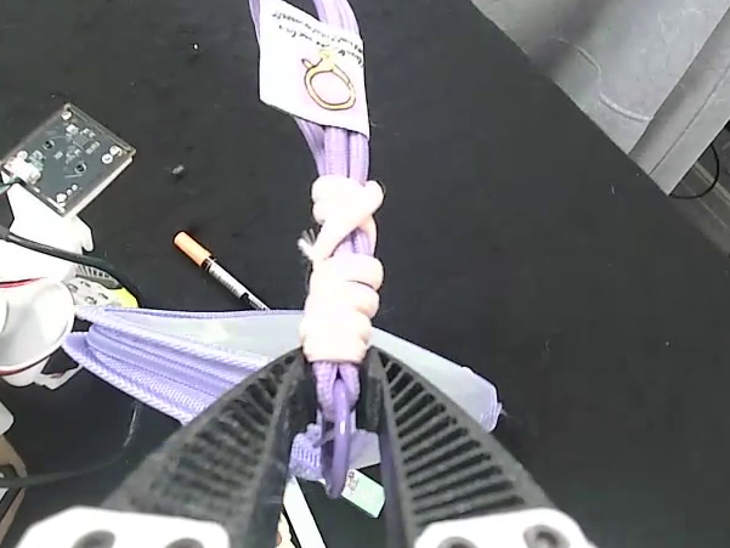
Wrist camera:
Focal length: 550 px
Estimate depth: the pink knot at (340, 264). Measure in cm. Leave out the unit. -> 13.0
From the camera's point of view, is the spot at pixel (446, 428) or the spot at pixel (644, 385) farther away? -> spot at pixel (644, 385)
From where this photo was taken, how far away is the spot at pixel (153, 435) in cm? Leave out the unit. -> 32.0
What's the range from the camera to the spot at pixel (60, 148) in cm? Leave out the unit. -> 37.0
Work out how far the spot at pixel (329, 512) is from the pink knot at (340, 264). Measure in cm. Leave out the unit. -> 24.3
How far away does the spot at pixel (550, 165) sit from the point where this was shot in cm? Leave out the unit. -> 44.8
